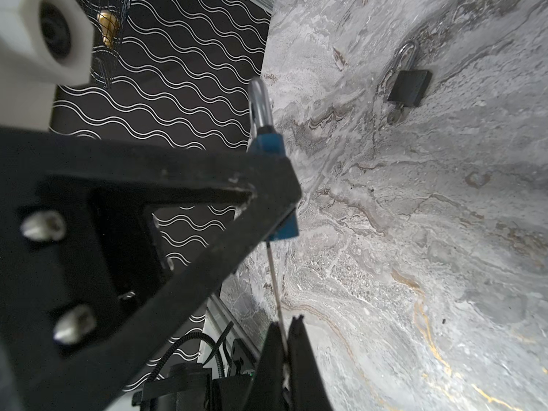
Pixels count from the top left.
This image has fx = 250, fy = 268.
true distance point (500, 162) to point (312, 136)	22.8cm
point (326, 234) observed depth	29.5cm
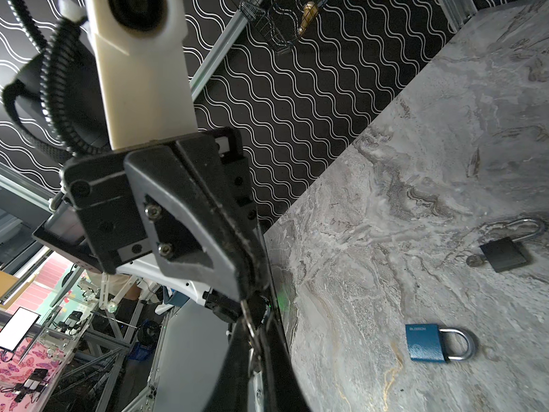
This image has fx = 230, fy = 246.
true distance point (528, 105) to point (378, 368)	40.5cm
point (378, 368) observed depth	31.5cm
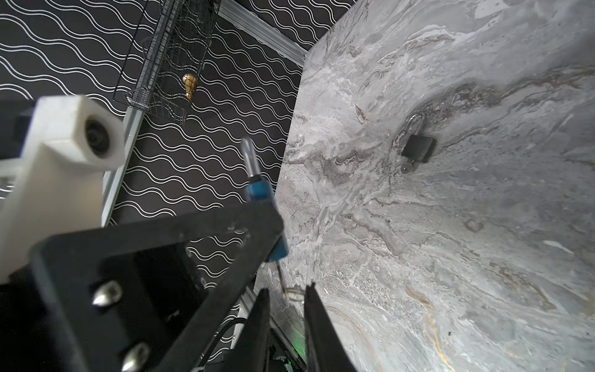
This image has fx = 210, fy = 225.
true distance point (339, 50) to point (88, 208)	54.7cm
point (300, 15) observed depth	60.7cm
